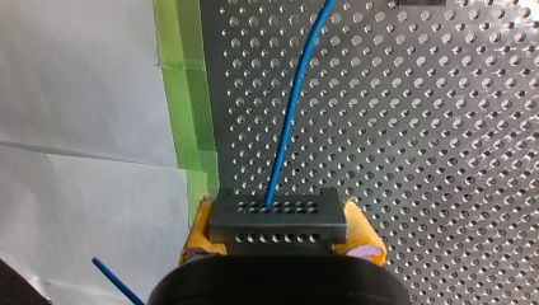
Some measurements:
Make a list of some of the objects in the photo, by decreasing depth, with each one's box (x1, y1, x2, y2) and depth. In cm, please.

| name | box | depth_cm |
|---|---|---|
| white paper sheet | [0, 146, 188, 305] | 54.1 |
| white paper sheet | [0, 0, 177, 166] | 44.0 |
| green tape | [154, 0, 219, 224] | 39.1 |

